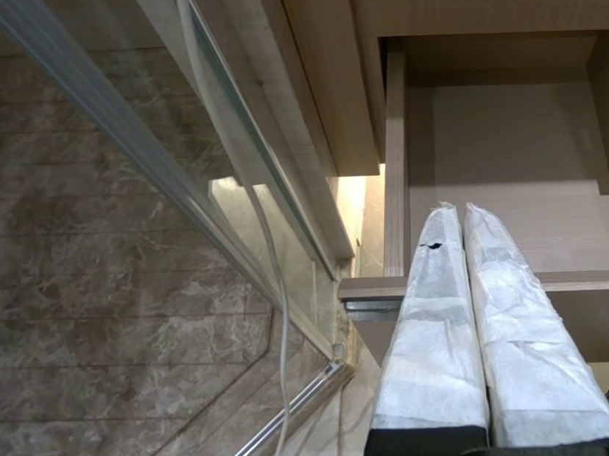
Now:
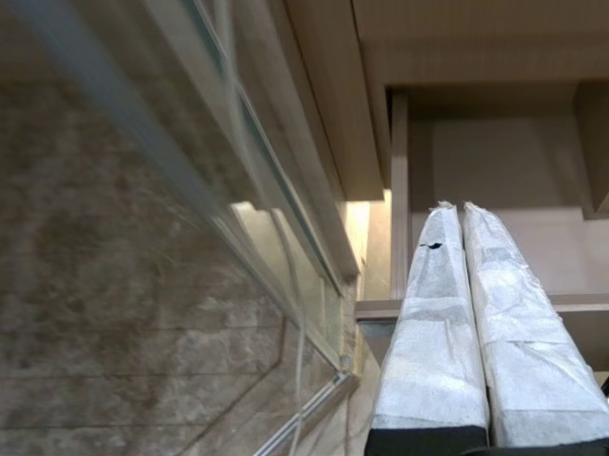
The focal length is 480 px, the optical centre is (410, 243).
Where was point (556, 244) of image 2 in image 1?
[570, 220]
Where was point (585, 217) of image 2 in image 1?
[602, 191]
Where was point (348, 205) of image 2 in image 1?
[340, 180]
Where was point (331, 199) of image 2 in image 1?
[319, 171]
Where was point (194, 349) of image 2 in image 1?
[176, 337]
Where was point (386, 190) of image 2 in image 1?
[381, 163]
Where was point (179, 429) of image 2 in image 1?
[159, 423]
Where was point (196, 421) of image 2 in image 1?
[177, 415]
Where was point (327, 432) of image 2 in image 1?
[318, 426]
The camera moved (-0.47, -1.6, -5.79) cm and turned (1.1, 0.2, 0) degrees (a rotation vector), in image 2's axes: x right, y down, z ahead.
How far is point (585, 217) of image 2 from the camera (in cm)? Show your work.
In image 1: (602, 191)
Lens distortion: small
Without the rotation = (602, 191) rotated by (-1.1, -0.2, 0) degrees = (600, 200)
Parallax in y = 200 - 217 = -17 px
Pixels from centre = 200 - 243 = -43 px
Depth = (focal length × move down - pixels from centre × move ahead) / parallax = (480 × (-1.6) - (-43) × (-5.79)) / (-17) = (-768 - 248.97) / (-17) = -1016.97 / (-17) = 59.8 cm
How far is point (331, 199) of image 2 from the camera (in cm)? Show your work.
In image 1: (319, 171)
Lens distortion: small
Without the rotation = (319, 171) rotated by (-1.1, -0.2, 0) degrees = (318, 180)
Parallax in y = 180 - 199 = -19 px
Pixels from centre = 180 - 243 = -63 px
Depth = (focal length × move down - pixels from centre × move ahead) / parallax = (480 × (-1.6) - (-63) × (-5.79)) / (-19) = (-768 - 364.77) / (-19) = -1132.77 / (-19) = 59.6 cm
